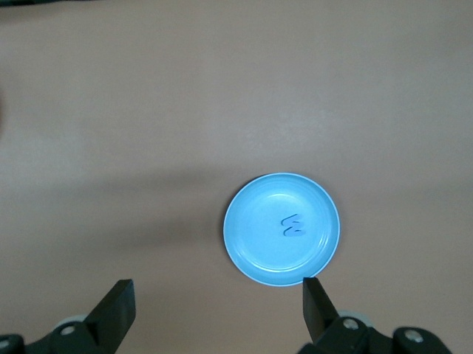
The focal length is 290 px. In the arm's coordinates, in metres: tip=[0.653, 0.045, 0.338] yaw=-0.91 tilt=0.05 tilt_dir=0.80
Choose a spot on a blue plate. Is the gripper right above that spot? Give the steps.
Blue plate: at (281, 224)
Going straight down, the gripper lands at: (230, 201)
Error right in the image: about 0.088 m
Error up in the image: about -0.045 m
Image right, in the arm's axes = (cos(yaw), sin(yaw)) = (cos(-0.91), sin(-0.91)) = (0.614, -0.790)
Image up, in the arm's axes = (-sin(yaw), cos(yaw)) = (0.790, 0.614)
Move = error right * image right + error up * image up = 0.088 * (0.614, -0.790) + (-0.045) * (0.790, 0.614) = (0.018, -0.097) m
Goal = tip + move = (0.653, 0.045) + (0.018, -0.097) = (0.671, -0.052) m
Length of the move = sqrt(0.018^2 + (-0.097)^2) = 0.099 m
Lined up (within 0.02 m)? 0.099 >= 0.02, so no
